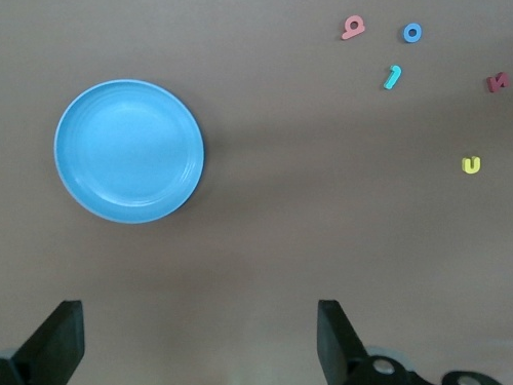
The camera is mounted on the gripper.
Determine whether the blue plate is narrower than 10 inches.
Yes
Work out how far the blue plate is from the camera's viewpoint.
About 21.4 inches
